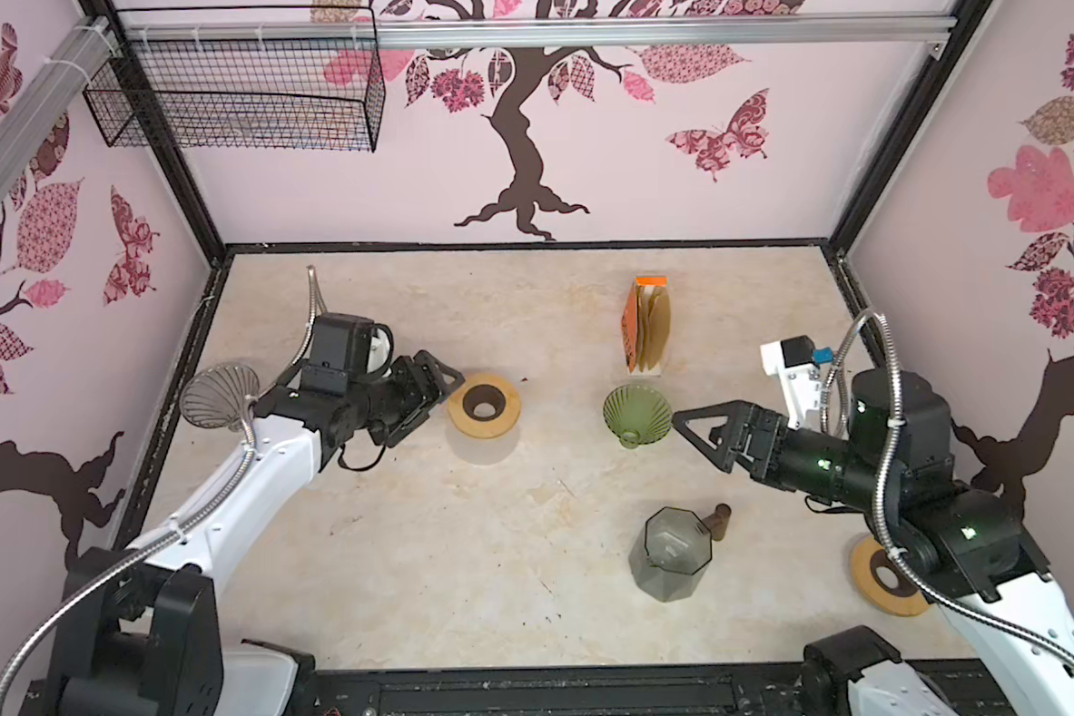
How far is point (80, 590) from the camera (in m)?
0.406
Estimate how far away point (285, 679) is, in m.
0.633
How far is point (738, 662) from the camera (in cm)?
79.6
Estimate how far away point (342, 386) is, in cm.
66.6
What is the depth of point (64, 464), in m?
0.849
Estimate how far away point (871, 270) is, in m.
1.217
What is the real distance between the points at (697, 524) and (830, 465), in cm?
27.0
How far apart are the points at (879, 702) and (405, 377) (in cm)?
56.7
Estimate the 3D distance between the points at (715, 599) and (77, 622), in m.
0.705
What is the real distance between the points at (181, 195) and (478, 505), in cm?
72.5
